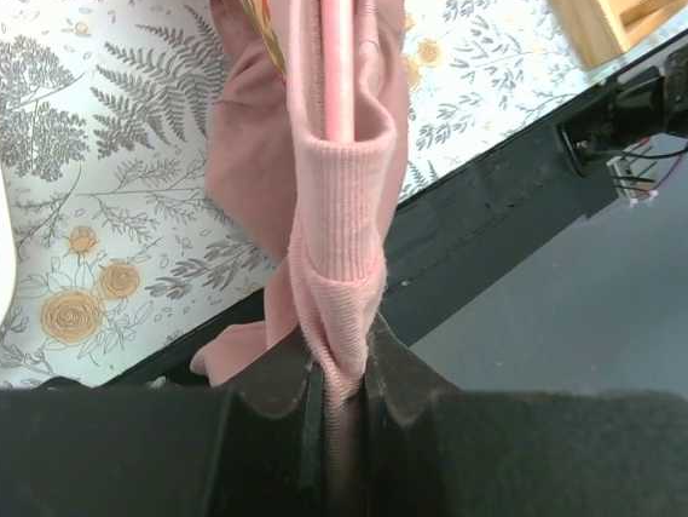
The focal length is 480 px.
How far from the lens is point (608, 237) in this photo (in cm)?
56.5

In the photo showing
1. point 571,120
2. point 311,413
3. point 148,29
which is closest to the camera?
point 311,413

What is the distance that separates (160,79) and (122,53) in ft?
0.105

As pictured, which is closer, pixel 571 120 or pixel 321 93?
pixel 321 93

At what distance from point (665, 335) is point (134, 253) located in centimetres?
62.8

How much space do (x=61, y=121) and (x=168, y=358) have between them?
19.5 cm

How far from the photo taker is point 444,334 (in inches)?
18.48

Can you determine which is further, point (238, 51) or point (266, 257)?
point (266, 257)

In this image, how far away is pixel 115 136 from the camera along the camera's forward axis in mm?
363

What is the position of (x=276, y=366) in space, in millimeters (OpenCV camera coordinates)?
(-13, 20, 90)

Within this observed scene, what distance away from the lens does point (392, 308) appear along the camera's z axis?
1.466ft

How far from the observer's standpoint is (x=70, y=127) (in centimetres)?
35.1

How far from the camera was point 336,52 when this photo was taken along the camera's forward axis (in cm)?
8.9

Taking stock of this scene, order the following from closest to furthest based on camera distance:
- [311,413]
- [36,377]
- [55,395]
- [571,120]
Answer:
[55,395] → [311,413] → [36,377] → [571,120]

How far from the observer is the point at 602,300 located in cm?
55.6

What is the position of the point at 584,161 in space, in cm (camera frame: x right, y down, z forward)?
(28.1, -11.3, 54.4)

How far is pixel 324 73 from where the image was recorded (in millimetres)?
91

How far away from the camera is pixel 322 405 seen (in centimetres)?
9.3

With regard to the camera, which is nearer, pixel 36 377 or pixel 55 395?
pixel 55 395

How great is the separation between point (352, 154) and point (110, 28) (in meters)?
0.376

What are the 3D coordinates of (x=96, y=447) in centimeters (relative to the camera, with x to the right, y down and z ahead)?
(-1.6, 1.2, 3.1)

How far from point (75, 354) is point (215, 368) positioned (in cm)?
10.2

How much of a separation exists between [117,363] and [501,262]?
372 mm
